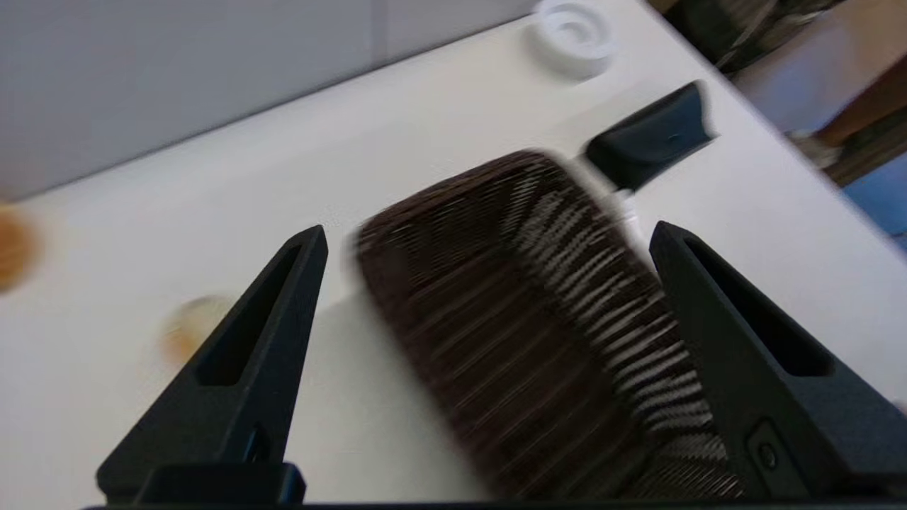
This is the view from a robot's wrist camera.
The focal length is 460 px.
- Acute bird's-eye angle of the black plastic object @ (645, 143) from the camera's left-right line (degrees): 35°
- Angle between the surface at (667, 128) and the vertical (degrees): 79°
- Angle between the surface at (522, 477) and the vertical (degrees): 88°
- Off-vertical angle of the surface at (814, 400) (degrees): 57°
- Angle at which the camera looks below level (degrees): 63°
